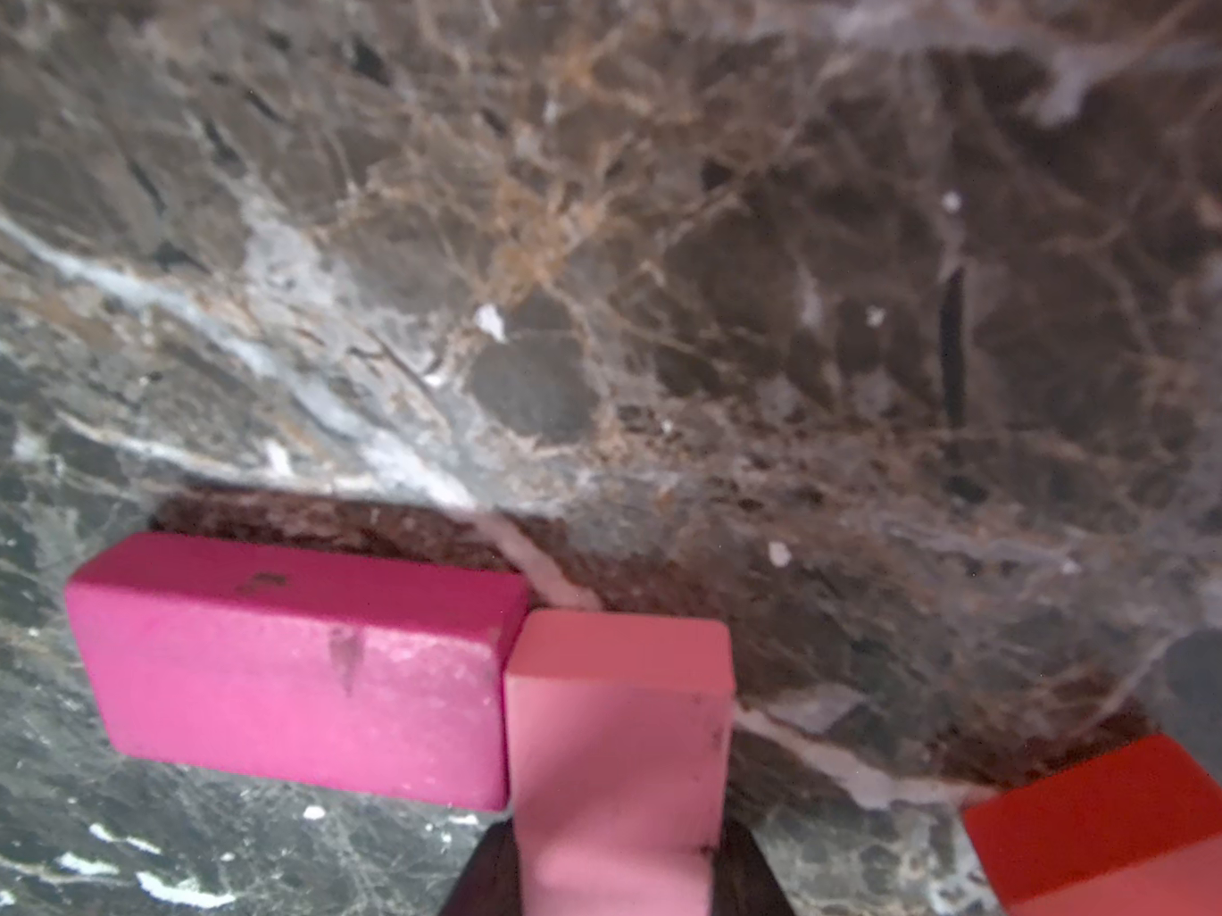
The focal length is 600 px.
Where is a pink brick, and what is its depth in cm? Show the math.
Pixel: (617, 762)
Endpoints: (511, 804), (722, 819)
Span in the image = √((722 − 511)² + (819 − 804)²) = 212 px
Actual span ≈ 2.9 cm
Depth = focal length × actual span / span in the image = 600 × 2.9 / 212 = 8.2 cm
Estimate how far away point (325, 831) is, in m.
0.112
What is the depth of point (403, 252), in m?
0.072
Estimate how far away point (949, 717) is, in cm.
8.7
